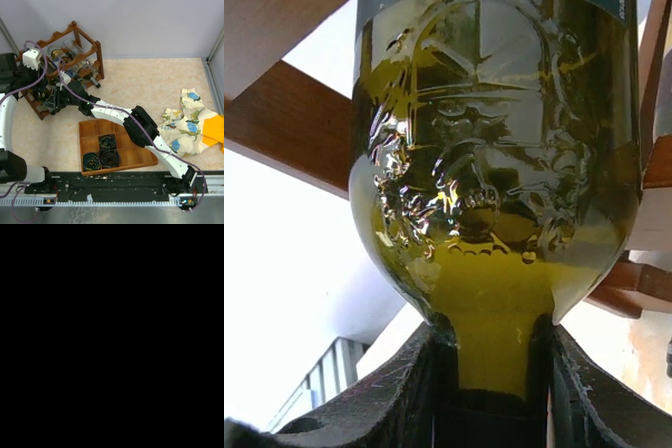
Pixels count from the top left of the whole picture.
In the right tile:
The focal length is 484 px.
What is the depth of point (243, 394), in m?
0.557
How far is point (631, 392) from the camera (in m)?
0.090
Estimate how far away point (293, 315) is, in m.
0.501
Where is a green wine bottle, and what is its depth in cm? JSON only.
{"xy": [494, 183], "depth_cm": 9.6}
